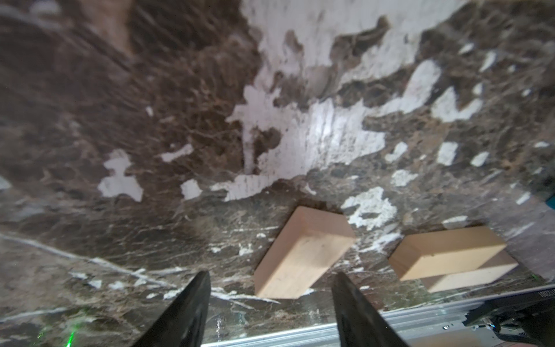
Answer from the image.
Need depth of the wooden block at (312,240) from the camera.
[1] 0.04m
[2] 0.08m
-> [2]
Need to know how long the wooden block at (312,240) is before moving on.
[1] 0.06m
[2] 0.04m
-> [1]
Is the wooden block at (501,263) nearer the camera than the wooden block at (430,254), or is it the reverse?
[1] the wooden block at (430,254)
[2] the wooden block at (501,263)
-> [1]
